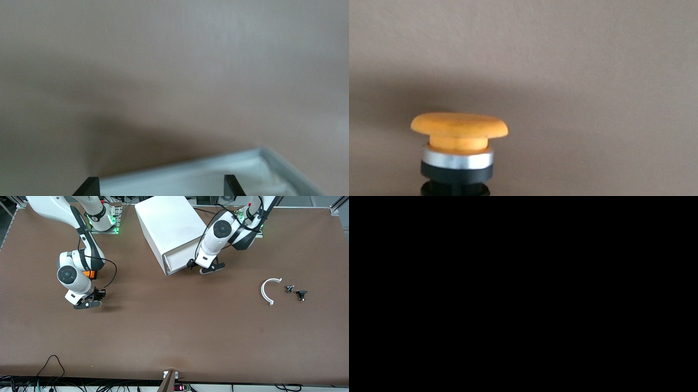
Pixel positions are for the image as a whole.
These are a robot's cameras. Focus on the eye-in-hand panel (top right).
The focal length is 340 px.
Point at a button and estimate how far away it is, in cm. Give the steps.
Location: (458, 133)
Edges: (418, 132), (502, 135)
Apparent size = sqrt((502 - 418)^2 + (135 - 132)^2) = 84 px
Physical size ≈ 3.8 cm
Distance from the camera = focal length * physical size / apparent size = 340 * 3.8 / 84 = 15.4 cm
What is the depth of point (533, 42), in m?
0.21
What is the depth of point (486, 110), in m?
0.21
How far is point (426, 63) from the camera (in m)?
0.20
